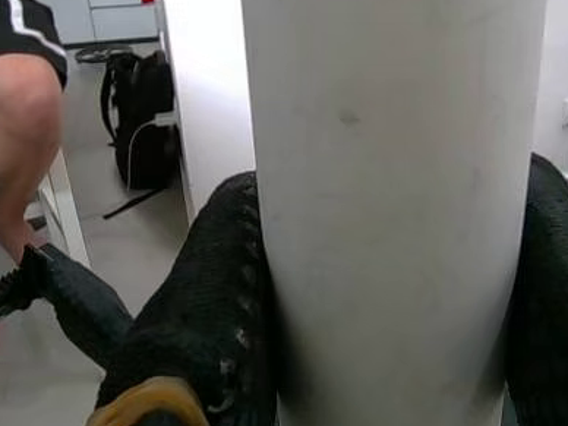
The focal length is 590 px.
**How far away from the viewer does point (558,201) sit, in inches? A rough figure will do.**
It's about 3 in away.

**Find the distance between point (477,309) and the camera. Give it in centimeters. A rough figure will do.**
I'd estimate 7 cm.

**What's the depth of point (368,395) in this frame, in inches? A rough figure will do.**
3 in, roughly.

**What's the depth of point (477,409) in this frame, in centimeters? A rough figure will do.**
Close to 8 cm.

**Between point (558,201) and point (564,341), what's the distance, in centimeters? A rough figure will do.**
My estimate is 2 cm.

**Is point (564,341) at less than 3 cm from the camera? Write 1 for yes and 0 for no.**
0

